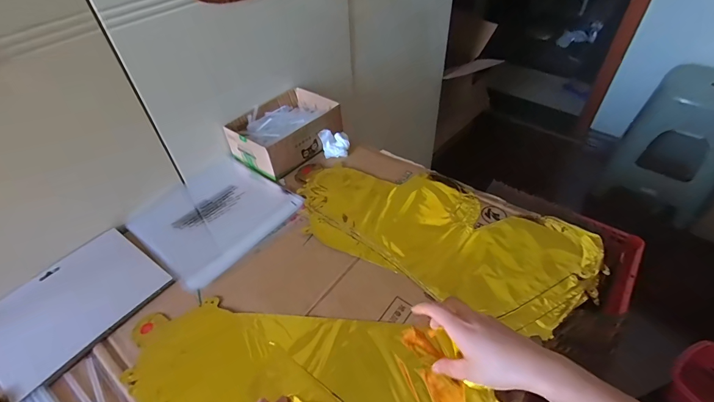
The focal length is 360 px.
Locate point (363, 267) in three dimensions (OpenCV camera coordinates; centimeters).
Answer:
(0.9, 9.2, 49.1)

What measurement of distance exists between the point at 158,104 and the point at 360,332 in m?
0.533

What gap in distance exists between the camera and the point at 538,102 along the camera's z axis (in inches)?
100.70

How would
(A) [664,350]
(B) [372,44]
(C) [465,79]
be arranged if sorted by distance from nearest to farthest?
(A) [664,350] < (B) [372,44] < (C) [465,79]

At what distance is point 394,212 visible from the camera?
56.0cm

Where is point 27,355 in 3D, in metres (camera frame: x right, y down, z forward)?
(-0.398, 0.187, 0.432)

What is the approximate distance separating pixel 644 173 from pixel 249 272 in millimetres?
2152

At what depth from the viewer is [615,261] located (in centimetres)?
79.7

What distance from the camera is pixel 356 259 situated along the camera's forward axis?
50.1cm

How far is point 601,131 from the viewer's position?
2119 millimetres

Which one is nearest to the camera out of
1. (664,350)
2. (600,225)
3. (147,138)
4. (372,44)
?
(147,138)

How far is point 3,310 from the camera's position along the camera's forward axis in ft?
1.516

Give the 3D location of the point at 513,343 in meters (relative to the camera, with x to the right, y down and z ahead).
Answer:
(0.148, 0.134, 0.337)

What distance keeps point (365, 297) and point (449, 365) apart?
135mm

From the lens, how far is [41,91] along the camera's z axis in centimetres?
54.3

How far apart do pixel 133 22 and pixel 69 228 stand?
0.341 m

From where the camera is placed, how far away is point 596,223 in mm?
882

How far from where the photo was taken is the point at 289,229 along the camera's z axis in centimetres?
54.8

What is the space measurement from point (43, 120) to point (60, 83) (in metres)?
0.066

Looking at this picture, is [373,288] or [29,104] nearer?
[373,288]

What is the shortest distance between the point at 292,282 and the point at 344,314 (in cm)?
8.6

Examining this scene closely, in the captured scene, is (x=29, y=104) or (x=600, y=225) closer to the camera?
(x=29, y=104)

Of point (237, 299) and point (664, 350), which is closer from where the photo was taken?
point (237, 299)
